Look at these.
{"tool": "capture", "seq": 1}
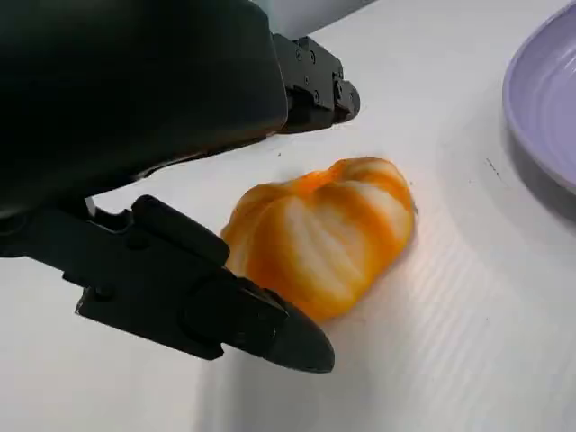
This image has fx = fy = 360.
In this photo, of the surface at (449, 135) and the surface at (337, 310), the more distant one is the surface at (449, 135).
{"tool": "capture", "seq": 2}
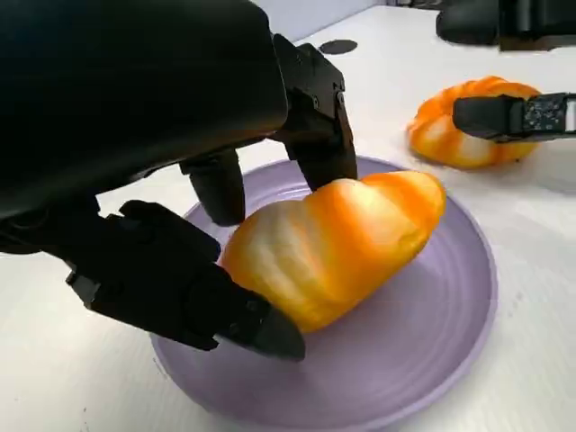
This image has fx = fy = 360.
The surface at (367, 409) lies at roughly 16.0cm from the camera.
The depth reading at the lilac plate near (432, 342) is 18.1cm.
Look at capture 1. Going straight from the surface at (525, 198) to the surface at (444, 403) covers 10.4cm.
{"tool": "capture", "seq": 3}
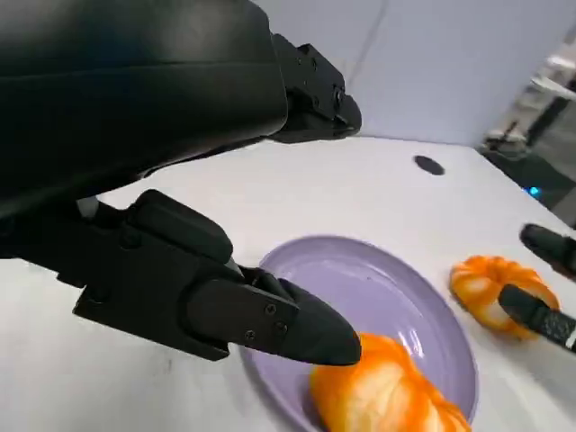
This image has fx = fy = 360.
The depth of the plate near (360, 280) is 35.5cm.
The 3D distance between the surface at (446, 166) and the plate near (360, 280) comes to 36.7cm.
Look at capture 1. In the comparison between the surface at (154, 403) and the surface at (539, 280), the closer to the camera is the surface at (539, 280).
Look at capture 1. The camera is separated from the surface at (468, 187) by 18.8cm.
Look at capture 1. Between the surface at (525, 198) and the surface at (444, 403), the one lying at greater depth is the surface at (525, 198).
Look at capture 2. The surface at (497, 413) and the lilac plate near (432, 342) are 4.0cm apart.
